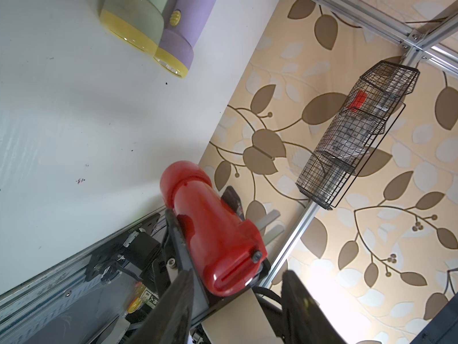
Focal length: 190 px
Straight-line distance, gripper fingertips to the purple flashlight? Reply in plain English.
Looks like 0.261 metres.
